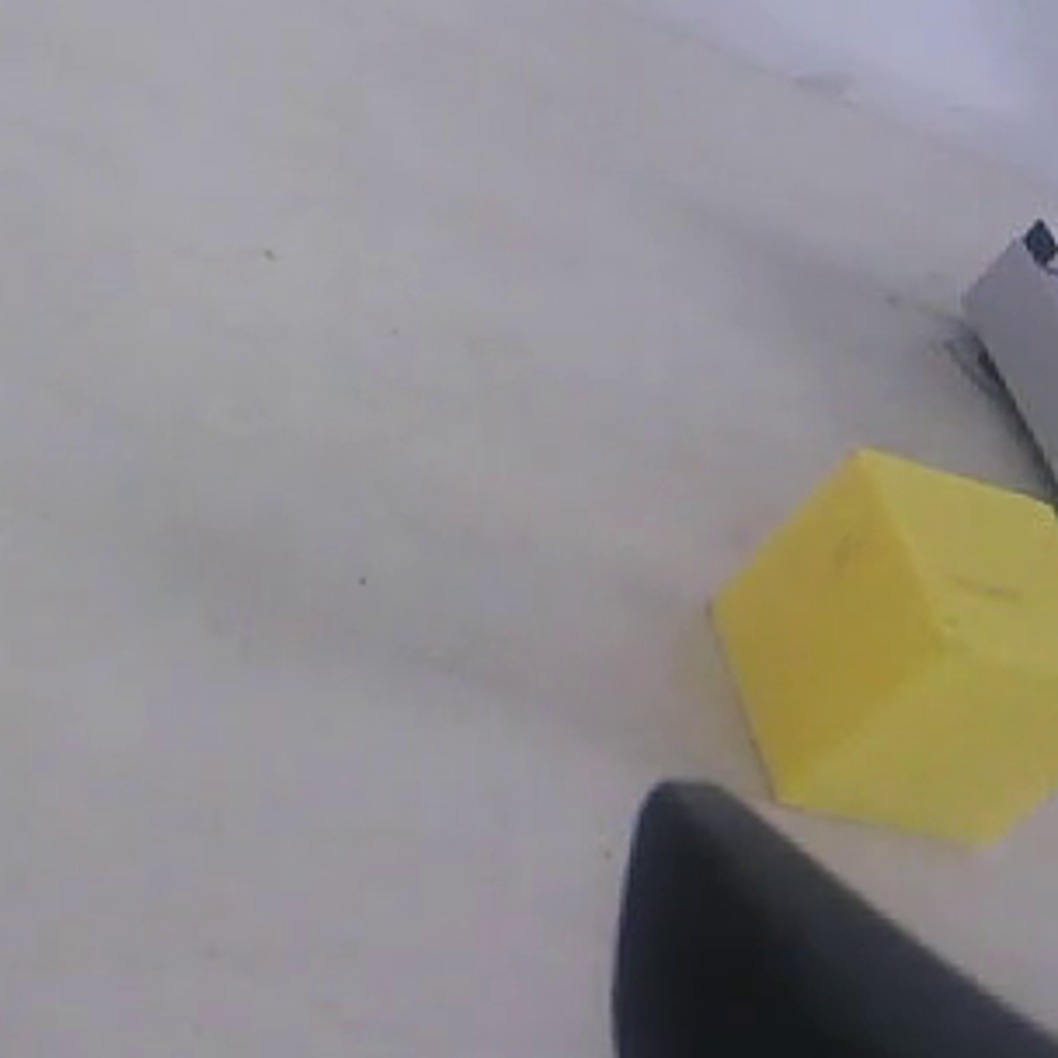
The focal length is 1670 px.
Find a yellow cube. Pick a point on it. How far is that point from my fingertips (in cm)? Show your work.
Where the fingertips would meet: at (281, 900), depth: about 12.1 cm
Yellow cube: at (930, 662), depth: about 35.3 cm
Ahead = object depth - fingertip depth = 35.3 - 12.1 = 23.2 cm
Right of the fingertips: about 13.6 cm
Down from the fingertips: about 0.4 cm
Distance = sqrt(ahead^2 + right^2 + down^2) = sqrt(23.2^2 + 13.6^2 + 0.4^2) = 26.9 cm
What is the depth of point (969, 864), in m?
0.403
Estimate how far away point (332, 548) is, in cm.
38.3
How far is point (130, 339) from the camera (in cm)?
40.3
